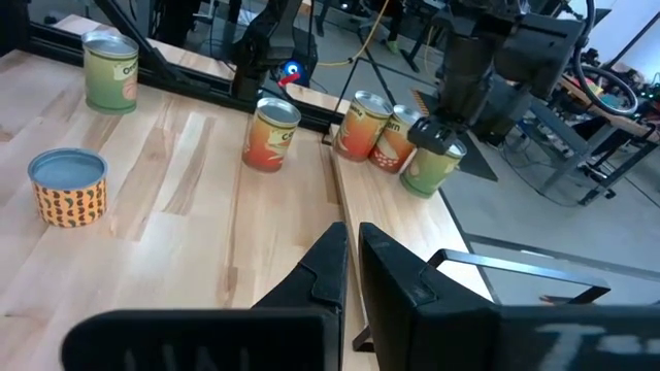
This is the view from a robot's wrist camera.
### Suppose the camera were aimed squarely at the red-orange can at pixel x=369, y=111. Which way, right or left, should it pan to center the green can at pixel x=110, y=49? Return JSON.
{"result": "left"}

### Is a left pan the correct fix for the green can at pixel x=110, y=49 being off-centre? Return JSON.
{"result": "yes"}

